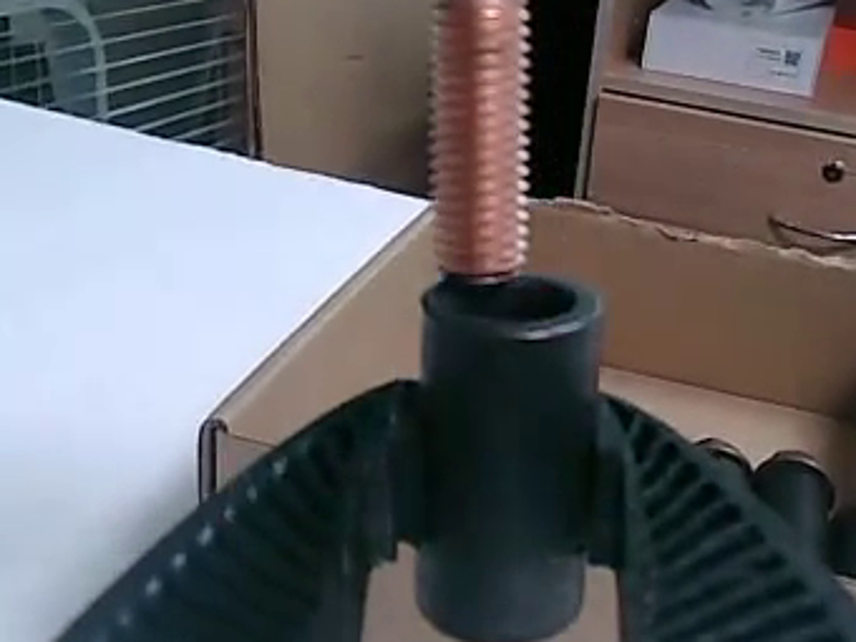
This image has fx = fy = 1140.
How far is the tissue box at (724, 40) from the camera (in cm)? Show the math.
Real size: about 16.2 cm
Edge pixels: (647, 32), (823, 51)
Apparent size = sqrt((823 - 647)^2 + (51 - 32)^2) = 177 px
Distance from the camera = focal length * real size / apparent size = 1140 * 16.2 / 177 = 104.3 cm
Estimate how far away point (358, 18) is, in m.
1.096
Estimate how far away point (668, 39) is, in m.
1.081
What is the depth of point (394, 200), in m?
0.450
